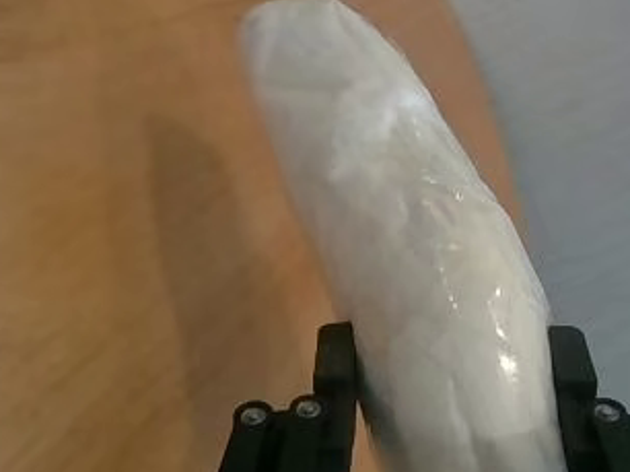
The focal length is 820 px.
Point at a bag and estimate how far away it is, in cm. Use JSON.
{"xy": [398, 242], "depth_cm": 16.5}
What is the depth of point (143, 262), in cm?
20.2
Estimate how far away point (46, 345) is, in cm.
16.9
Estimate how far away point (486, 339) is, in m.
0.153
